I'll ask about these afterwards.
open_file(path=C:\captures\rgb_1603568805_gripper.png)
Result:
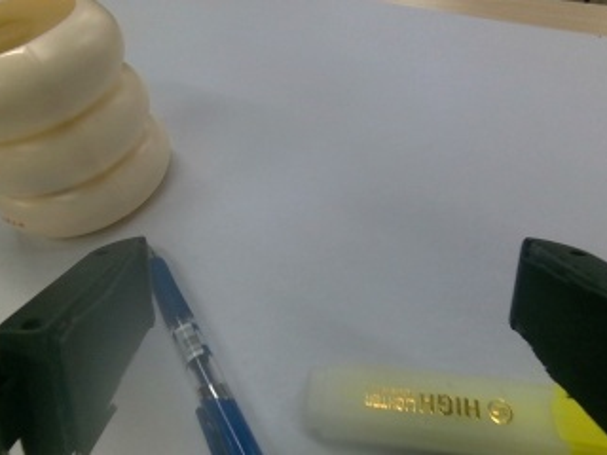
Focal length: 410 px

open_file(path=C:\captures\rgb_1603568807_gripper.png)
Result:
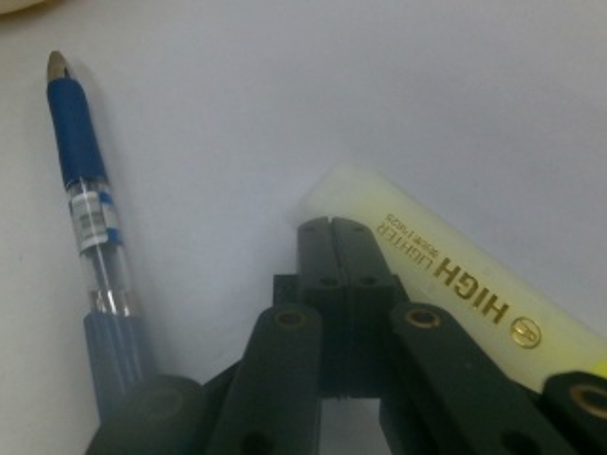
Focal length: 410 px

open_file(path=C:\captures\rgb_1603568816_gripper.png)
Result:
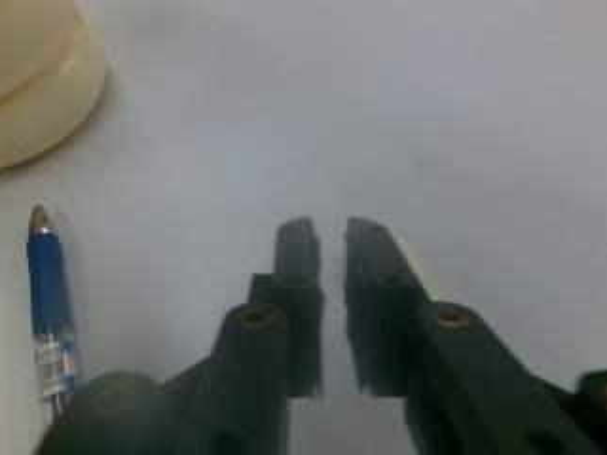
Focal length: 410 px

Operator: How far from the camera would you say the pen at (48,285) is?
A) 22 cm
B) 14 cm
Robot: B
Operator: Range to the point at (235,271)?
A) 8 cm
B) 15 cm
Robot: B
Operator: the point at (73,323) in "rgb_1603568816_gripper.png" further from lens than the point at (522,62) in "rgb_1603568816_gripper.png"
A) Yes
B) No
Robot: B
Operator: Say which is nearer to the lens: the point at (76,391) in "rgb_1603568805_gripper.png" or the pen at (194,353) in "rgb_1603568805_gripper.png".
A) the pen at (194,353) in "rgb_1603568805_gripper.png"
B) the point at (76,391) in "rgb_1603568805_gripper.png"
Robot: B
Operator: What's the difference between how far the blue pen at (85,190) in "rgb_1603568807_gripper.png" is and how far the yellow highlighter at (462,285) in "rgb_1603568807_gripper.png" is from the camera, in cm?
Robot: 2 cm.
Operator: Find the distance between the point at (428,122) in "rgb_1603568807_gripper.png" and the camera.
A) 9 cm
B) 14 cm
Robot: B
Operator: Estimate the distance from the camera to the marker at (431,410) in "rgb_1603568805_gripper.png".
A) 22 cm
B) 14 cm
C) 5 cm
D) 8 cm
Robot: B
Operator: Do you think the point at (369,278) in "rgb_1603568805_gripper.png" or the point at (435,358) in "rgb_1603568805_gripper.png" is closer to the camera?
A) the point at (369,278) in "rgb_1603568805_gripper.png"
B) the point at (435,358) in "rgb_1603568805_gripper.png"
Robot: B
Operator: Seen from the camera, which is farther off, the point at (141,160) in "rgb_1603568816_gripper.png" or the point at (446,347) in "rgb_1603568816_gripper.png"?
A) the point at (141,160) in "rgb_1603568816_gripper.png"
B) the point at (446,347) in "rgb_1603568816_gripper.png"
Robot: A
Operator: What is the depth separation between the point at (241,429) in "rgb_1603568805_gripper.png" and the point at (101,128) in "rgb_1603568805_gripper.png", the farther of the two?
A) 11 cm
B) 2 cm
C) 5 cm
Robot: C
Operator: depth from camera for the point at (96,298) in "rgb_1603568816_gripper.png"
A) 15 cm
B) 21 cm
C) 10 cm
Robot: A
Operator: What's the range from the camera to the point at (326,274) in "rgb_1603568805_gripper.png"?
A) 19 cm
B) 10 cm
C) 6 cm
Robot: A
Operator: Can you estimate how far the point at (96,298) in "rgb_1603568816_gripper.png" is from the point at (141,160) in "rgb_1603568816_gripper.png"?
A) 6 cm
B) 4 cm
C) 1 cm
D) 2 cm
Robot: A
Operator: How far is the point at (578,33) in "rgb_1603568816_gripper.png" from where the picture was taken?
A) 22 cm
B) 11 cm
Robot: A
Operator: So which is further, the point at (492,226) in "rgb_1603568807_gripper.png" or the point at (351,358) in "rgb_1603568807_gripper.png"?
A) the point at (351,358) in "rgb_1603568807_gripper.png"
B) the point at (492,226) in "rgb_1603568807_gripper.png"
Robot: B
